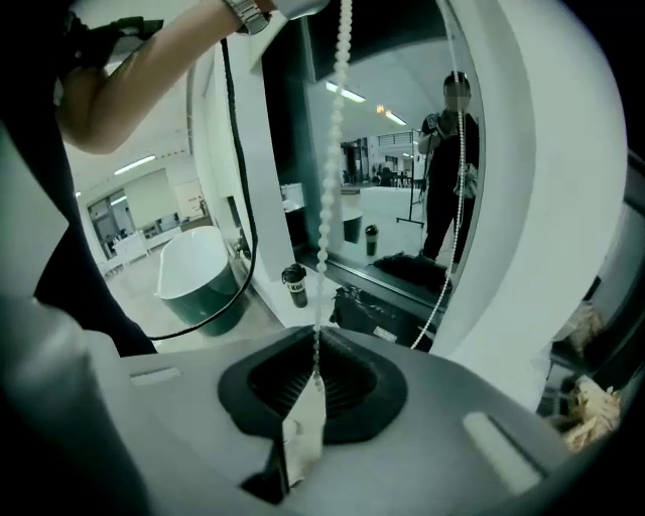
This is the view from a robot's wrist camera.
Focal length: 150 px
**Camera-to-point at (x=312, y=186) range (centimeters)? Roughly is fine. Digits only.**
85

**ok so the point at (x=404, y=323) and the point at (x=274, y=204), which one is further away from the camera in this shot**
point at (x=274, y=204)

**what depth is the point at (x=248, y=356) at
Measure in centimeters. Roughly is fine. Digits only.**
6

**Farther one, the point at (x=315, y=199) or the point at (x=389, y=339)?**
point at (x=315, y=199)

**How far is the point at (x=343, y=268) from where the picture was taken (centimeters)? Roughly is fine. Digits only.**
77

**So how far is the point at (x=248, y=356) from the point at (x=274, y=204) (centimeters)? Roughly is fine. Digits only.**
71

